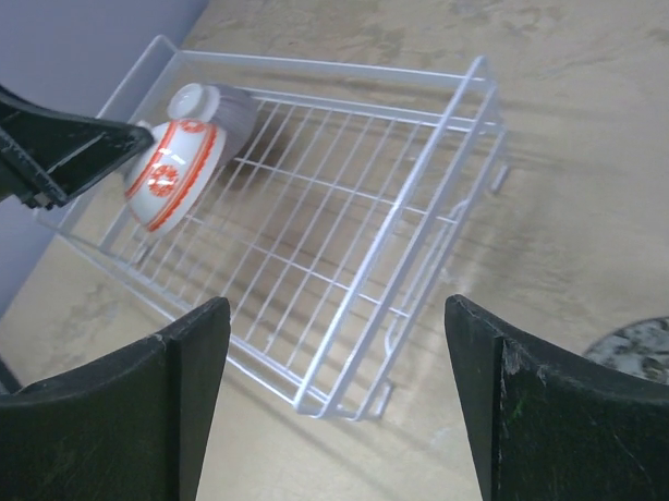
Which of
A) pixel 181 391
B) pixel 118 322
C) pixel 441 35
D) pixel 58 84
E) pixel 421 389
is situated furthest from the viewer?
pixel 58 84

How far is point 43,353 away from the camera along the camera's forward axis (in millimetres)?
592

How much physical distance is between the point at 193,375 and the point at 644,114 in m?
0.409

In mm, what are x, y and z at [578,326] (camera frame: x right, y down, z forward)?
(182, 56, 313)

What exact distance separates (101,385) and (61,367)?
23.52 inches

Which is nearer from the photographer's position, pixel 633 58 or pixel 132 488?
pixel 132 488

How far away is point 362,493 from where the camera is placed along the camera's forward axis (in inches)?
13.15

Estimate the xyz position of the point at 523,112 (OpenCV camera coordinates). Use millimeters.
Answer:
(180, -131, 404)

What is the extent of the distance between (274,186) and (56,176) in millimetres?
245

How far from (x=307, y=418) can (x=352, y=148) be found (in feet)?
0.942

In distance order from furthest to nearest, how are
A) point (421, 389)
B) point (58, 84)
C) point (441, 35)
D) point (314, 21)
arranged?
point (58, 84) → point (314, 21) → point (441, 35) → point (421, 389)

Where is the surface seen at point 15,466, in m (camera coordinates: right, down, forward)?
(-0.042, 0.029, 0.056)

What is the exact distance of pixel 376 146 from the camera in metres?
0.467

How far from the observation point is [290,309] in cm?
43.0

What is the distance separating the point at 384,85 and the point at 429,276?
0.248 m

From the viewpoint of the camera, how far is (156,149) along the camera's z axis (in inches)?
13.29

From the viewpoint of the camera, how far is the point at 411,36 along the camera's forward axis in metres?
0.510

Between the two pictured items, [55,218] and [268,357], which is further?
[55,218]

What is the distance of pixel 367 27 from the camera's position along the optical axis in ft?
1.808

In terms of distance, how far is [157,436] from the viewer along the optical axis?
9.1 centimetres

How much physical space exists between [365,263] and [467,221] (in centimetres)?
17.4

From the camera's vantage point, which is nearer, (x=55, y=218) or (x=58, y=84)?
(x=58, y=84)

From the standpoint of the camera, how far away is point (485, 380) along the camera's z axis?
0.108m
